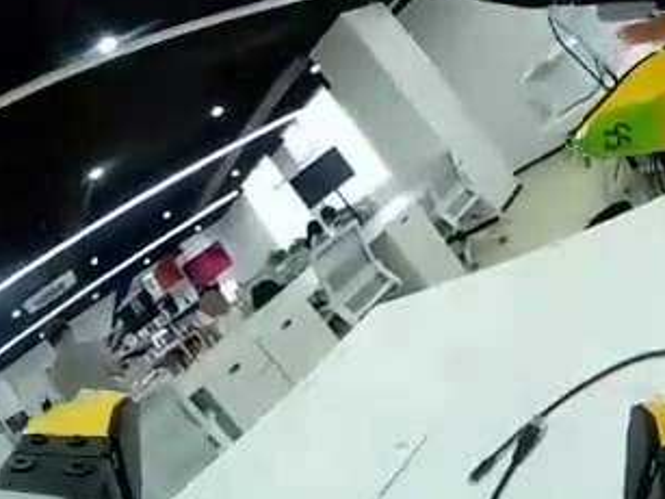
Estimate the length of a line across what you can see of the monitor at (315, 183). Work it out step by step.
True size ≈ 55.9 cm
Edge pixels: (299, 196), (343, 161)
Size in pixels = √((343 - 299)² + (196 - 161)²) = 56 px
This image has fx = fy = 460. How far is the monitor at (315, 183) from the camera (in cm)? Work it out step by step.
Distance = focal length · true size / size in pixels = 460 · 55.9 / 56 = 459.2 cm
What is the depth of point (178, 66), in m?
3.745
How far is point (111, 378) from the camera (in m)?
2.726
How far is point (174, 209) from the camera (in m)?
5.714
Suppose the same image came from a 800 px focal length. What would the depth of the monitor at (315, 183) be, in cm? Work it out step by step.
Distance = focal length · true size / size in pixels = 800 · 55.9 / 56 = 798.6 cm
